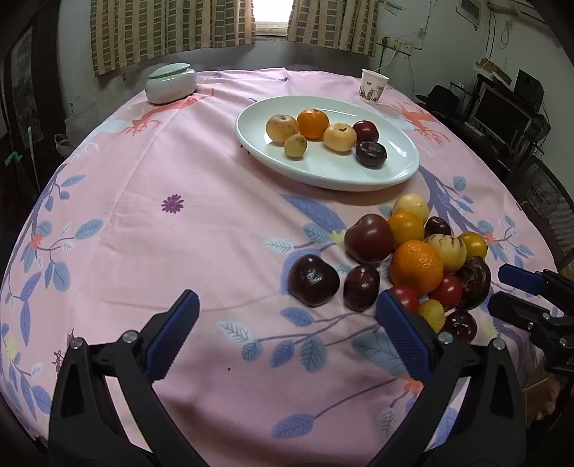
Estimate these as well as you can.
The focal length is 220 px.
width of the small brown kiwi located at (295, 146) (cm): 3
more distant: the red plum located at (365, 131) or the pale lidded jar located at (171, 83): pale lidded jar
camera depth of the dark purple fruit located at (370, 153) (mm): 250
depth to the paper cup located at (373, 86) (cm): 43
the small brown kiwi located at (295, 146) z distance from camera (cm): 25
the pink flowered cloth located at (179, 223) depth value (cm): 19
